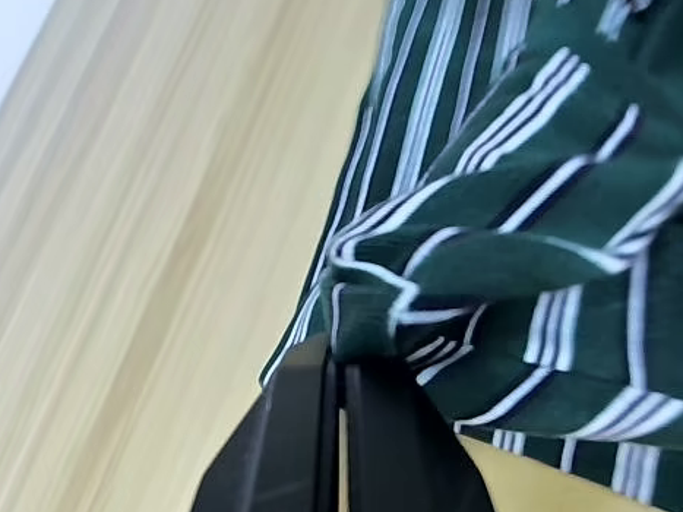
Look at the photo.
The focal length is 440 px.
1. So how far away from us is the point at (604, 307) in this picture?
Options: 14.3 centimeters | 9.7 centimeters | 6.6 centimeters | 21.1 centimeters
14.3 centimeters
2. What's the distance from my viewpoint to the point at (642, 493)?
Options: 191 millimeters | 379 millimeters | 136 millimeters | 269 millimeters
136 millimeters
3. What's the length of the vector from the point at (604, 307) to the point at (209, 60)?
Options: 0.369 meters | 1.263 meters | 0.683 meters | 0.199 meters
0.369 meters
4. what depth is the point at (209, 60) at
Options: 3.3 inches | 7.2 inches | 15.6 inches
15.6 inches
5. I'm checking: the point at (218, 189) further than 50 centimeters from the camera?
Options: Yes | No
No
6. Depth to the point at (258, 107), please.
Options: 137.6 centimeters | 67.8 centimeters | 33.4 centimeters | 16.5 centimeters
33.4 centimeters
